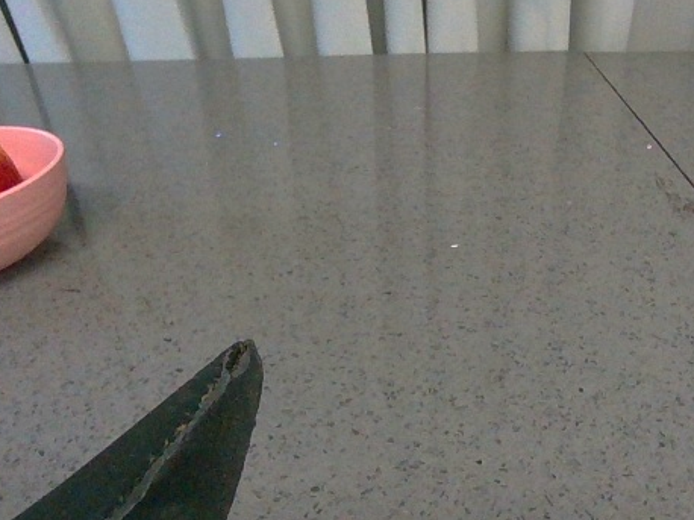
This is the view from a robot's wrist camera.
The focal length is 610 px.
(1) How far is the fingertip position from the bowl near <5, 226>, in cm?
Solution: 30.7
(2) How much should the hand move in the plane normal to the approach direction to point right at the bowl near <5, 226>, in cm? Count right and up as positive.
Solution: [-23.0, -8.7]
